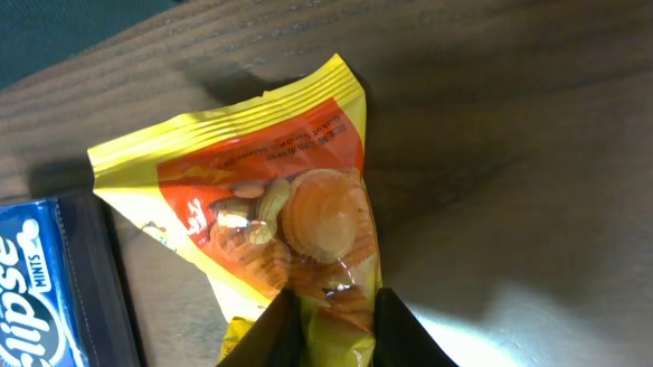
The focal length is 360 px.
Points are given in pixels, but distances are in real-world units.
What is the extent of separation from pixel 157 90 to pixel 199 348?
0.089 meters

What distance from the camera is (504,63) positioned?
0.083 metres

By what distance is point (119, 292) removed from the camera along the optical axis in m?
0.130

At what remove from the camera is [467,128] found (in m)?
0.088

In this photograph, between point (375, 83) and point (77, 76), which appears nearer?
point (375, 83)

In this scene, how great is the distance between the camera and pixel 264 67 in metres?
0.102

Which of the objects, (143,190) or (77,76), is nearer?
(143,190)

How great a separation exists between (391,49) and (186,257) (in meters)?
0.072

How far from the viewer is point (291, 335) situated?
0.257 ft

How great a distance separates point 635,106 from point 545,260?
4.0cm

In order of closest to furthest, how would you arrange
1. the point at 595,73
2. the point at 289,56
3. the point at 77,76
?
the point at 595,73 < the point at 289,56 < the point at 77,76

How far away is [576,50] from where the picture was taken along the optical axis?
0.078 meters

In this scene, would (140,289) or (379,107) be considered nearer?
(379,107)

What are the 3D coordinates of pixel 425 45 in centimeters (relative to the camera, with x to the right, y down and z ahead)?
(2.4, -3.4, 8.8)

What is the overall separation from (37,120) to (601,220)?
178 mm

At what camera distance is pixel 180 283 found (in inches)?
4.95

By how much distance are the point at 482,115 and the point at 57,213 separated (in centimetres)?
12.5

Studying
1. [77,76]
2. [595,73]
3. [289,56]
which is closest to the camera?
[595,73]

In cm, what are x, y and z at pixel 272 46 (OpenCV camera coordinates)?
(-1.5, -3.8, 10.0)

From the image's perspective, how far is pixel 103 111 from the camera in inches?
4.80

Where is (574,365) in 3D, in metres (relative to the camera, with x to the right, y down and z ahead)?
(0.064, 0.047, 0.091)

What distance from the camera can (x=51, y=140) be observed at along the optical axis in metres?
0.131

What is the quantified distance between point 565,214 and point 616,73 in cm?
3.3
